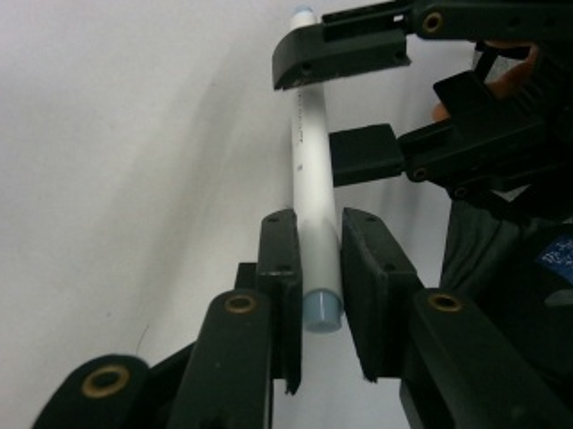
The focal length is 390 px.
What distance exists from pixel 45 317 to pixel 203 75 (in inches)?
5.68

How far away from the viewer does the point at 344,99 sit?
0.785 feet

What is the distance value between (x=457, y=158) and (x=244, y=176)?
10.2 cm

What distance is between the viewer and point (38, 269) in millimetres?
159

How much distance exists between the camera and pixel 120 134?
0.629 ft

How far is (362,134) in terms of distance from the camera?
0.507ft

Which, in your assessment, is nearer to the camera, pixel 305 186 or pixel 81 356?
pixel 305 186

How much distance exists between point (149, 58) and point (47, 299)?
0.136 m

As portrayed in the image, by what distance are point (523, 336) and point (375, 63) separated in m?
0.250

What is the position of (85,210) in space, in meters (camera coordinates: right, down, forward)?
(-0.090, -0.002, 0.173)

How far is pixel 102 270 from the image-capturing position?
165mm

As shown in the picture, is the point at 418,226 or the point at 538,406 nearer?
the point at 538,406

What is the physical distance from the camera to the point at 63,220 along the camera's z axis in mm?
169

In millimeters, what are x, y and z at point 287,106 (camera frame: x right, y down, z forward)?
(1, -63, 225)

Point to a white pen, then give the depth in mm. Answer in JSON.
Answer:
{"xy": [314, 188], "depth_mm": 100}

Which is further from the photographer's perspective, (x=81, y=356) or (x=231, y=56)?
(x=231, y=56)

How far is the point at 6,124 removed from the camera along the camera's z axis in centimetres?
17.9

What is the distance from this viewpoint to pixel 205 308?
0.170 m
